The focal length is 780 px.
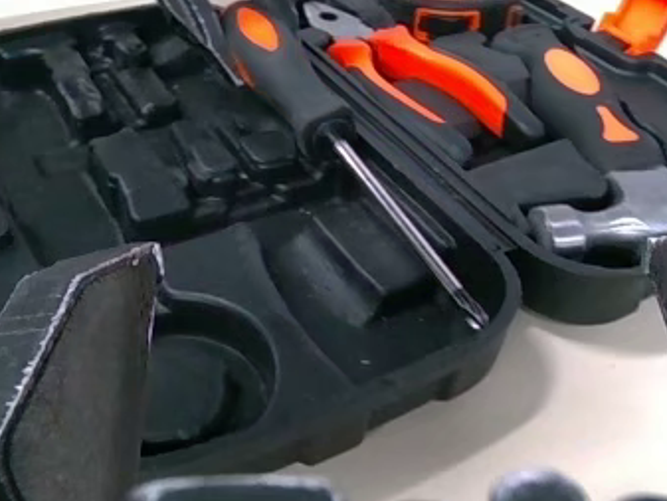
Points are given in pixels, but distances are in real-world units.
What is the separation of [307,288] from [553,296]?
7.7cm

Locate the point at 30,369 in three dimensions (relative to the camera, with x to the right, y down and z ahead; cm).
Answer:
(-2.5, 1.0, 6.5)

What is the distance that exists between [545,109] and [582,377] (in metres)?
0.121

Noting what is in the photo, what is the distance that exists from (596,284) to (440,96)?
0.402ft

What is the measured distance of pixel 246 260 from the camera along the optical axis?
24.0 centimetres

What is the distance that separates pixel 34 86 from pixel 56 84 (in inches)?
0.82

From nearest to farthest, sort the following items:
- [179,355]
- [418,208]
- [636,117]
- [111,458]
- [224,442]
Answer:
[111,458], [224,442], [179,355], [418,208], [636,117]

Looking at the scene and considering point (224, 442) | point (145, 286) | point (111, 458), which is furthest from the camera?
point (224, 442)

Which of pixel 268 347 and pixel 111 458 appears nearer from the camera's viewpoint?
pixel 111 458

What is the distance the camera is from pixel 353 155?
0.277m

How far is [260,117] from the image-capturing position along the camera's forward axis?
12.07 inches

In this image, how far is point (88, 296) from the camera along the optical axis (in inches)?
3.07

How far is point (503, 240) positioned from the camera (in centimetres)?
24.8

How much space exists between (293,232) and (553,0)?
208 mm

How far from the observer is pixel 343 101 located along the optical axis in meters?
0.289

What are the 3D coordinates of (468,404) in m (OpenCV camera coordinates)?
(0.039, 0.045, 0.228)

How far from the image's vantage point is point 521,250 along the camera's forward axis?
0.799ft

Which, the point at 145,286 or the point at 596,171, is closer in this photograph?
the point at 145,286

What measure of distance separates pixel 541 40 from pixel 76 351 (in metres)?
0.321

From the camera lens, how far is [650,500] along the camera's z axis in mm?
49

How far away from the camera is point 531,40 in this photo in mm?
352

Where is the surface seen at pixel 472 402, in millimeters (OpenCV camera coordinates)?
(41, 44, 228)

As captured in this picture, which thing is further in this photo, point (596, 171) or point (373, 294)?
point (596, 171)
